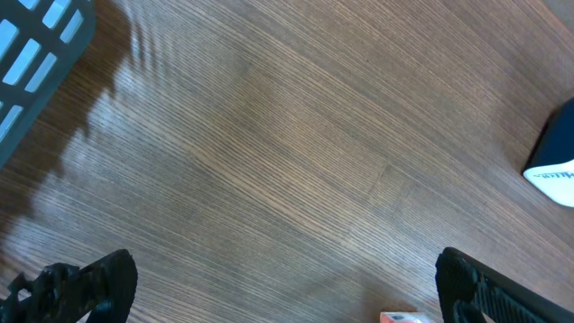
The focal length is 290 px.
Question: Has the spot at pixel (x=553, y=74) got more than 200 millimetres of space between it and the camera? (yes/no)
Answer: Yes.

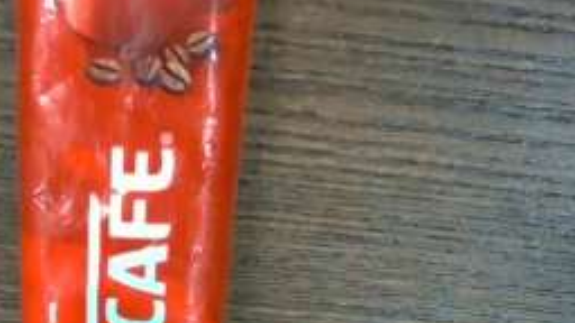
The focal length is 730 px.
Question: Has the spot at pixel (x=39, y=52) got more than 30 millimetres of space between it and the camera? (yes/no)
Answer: Yes.

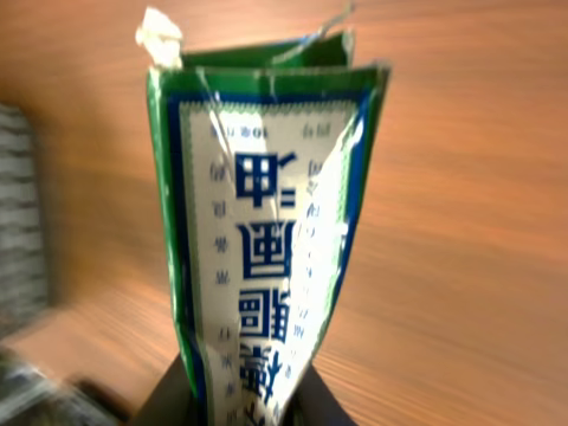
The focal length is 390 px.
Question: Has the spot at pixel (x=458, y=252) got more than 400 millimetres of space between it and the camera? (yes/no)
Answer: No.

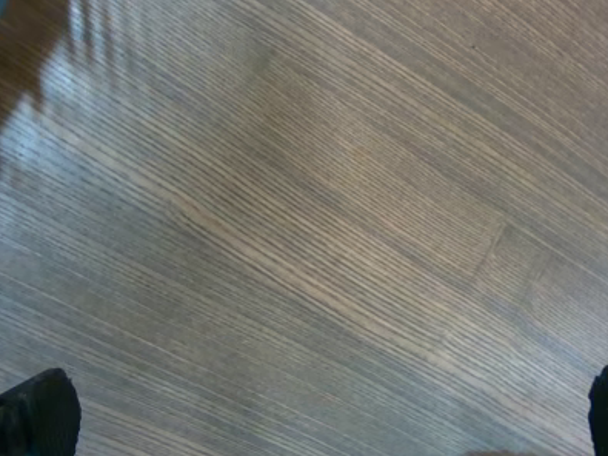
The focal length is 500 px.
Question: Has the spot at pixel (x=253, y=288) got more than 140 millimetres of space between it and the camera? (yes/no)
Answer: Yes.

